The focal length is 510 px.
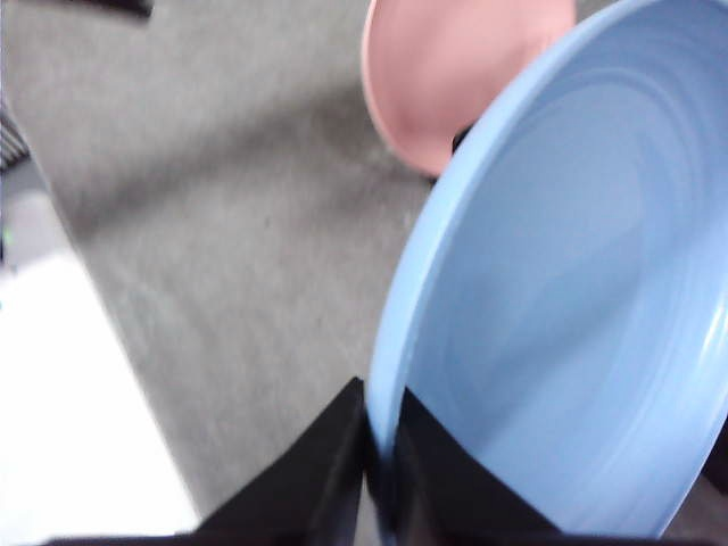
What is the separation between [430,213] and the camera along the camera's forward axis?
0.098 meters

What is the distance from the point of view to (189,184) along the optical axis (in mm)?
482

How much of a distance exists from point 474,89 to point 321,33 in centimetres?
21.9

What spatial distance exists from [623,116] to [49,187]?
51.4cm

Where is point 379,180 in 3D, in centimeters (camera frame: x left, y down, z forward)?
(-0.6, -8.4, 47.0)

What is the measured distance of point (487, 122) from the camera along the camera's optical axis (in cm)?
10.1

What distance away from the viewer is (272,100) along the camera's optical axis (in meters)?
0.524

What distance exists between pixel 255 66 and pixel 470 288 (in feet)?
1.619

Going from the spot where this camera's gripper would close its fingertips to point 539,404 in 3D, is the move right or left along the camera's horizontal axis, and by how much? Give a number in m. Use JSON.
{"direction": "right", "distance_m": 0.052}

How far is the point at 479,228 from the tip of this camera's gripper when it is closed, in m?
0.049

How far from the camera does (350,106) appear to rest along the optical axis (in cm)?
51.4

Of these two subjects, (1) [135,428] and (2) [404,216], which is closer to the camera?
(1) [135,428]

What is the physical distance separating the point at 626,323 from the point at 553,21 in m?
0.353

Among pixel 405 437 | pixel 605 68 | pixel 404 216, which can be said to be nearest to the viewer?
pixel 405 437

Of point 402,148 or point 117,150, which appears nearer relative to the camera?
point 402,148

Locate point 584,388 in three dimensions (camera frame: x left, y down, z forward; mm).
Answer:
(-71, 39, 173)

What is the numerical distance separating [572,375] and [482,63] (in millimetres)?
339

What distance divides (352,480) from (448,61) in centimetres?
39.2

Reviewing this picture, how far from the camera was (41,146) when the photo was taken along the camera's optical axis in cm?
51.6

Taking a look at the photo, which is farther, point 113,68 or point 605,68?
point 113,68

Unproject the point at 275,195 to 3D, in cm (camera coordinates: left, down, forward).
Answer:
(8.9, -7.0, 47.0)

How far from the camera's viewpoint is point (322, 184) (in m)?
0.472

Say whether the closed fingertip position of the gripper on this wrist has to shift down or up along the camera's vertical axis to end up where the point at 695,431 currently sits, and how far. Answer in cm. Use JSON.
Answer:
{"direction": "down", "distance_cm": 3.4}

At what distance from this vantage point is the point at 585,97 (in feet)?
0.440

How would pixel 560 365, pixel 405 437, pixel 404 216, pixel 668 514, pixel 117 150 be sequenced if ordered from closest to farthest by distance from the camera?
pixel 405 437, pixel 560 365, pixel 668 514, pixel 404 216, pixel 117 150

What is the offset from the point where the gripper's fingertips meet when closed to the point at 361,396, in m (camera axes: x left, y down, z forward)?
(0.004, -0.003, -0.014)

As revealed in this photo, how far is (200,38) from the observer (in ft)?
1.888
